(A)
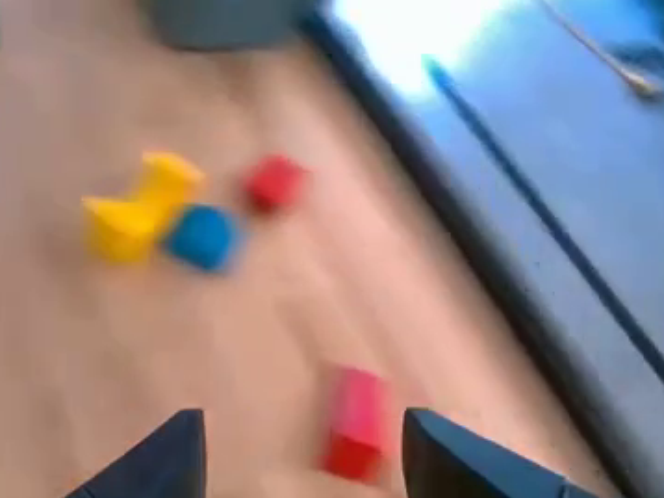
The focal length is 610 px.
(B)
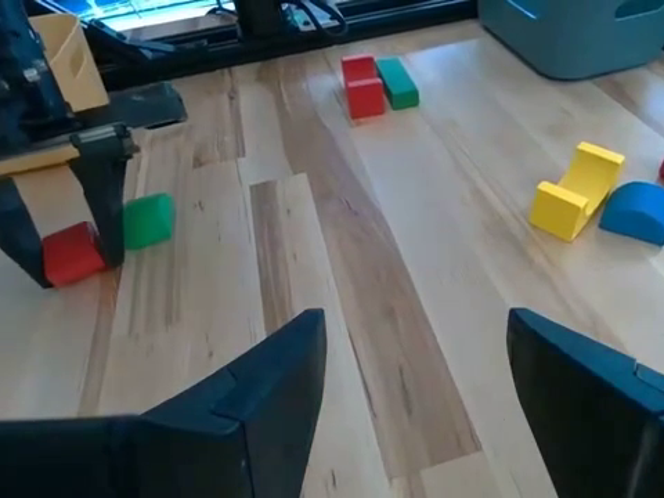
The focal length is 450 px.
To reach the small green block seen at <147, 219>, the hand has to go left.
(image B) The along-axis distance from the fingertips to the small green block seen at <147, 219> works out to nineteen centimetres.
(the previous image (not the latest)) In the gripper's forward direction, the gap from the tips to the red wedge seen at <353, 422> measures eighteen centimetres.
